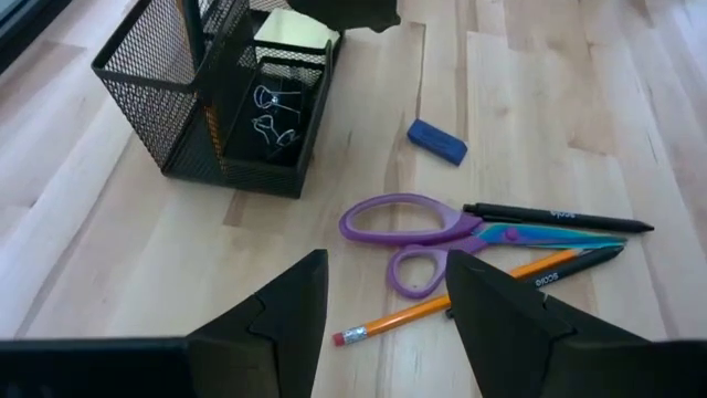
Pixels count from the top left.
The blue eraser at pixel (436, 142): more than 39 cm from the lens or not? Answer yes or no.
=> No
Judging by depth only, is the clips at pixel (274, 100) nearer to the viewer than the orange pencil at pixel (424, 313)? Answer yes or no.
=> No
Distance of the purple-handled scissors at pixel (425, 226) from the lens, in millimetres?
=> 252 mm
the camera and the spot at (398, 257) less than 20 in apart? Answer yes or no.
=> Yes
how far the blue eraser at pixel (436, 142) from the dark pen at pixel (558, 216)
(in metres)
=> 0.104 m
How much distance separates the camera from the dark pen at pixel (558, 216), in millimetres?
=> 258 mm
